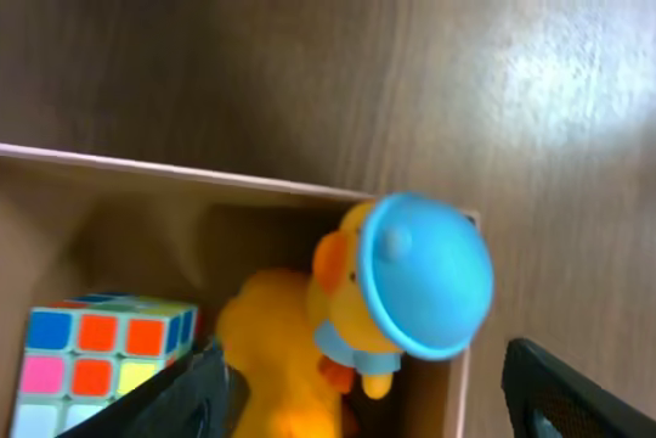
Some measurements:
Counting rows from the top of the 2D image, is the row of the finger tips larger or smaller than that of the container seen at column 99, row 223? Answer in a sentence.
The row number is larger for the finger tips.

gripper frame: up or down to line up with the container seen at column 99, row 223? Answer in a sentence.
In the gripper frame, pointing straight at the container seen at column 99, row 223 requires the gripper to move down.

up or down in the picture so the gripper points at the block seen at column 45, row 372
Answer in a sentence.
It's down.

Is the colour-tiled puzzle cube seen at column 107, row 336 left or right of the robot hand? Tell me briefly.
Easy: left.

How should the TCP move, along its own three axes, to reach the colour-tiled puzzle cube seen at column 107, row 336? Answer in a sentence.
You'd move 11.3 centimetres left, 4.9 centimetres down and 6.0 centimetres forward.

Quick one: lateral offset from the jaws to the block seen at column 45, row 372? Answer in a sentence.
It comes to 13.7 centimetres left.

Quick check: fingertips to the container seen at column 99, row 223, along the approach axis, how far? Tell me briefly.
About 12.8 centimetres along the axis.

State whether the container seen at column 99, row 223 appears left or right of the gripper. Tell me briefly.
Should be left.

